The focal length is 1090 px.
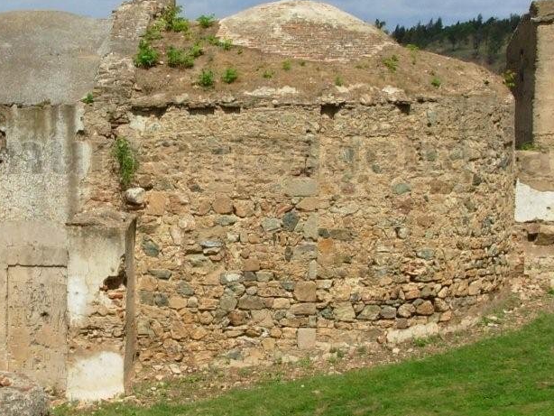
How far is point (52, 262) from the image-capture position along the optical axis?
12.3 m

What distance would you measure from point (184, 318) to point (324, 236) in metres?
1.86

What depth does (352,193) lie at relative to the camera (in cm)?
1258

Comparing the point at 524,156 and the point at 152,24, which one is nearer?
the point at 152,24

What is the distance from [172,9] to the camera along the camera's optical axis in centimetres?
1421

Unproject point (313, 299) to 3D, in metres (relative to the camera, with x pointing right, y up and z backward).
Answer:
(0.41, -1.04, -12.61)

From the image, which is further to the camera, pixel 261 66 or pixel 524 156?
pixel 524 156

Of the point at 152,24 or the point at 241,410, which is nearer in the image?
the point at 241,410

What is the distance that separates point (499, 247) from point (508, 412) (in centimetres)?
396

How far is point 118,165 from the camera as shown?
12.5 meters

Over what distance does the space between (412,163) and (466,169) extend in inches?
31.3

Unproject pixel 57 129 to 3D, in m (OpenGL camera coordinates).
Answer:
(-2.52, 0.90, -12.35)

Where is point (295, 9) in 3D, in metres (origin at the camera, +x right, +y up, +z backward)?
(0.23, 2.52, -13.81)

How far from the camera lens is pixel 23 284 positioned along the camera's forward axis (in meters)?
12.4

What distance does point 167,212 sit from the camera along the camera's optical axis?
493 inches

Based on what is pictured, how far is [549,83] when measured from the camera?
21556mm

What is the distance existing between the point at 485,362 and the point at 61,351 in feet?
15.5

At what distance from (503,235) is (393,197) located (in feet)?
6.98

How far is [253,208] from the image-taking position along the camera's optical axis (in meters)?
12.5

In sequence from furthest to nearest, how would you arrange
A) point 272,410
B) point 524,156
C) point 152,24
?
point 524,156
point 152,24
point 272,410

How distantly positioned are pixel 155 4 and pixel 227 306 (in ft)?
13.7

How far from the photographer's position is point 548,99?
21601 mm

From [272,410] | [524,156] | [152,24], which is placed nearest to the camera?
[272,410]
